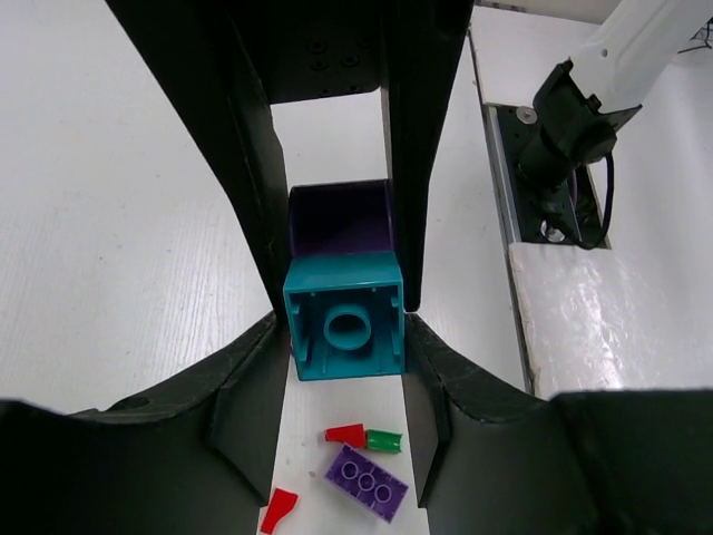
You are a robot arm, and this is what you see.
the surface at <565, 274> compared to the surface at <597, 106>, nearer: The surface at <597, 106>.
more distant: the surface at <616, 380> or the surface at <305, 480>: The surface at <616, 380>.
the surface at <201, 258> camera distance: 419 millimeters.
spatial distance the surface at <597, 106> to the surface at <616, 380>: 272 millimeters.
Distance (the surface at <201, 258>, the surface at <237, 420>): 355 millimeters.
